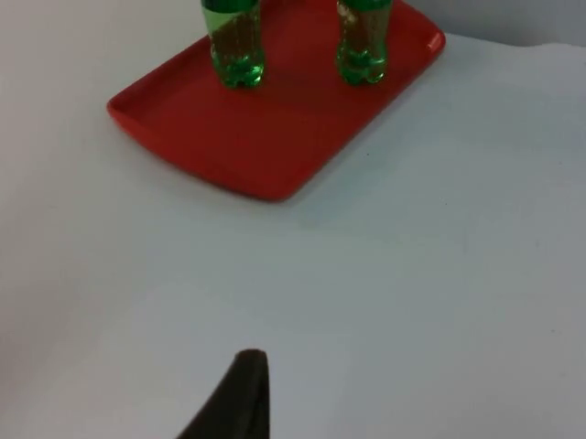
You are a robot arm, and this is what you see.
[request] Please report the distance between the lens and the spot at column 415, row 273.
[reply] 47.6 cm.
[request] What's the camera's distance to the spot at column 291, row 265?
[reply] 48.8 cm.
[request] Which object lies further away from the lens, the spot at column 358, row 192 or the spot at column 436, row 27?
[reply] The spot at column 436, row 27.
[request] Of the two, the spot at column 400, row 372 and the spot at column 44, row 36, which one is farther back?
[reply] The spot at column 44, row 36.
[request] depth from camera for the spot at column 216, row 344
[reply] 44.1 cm.
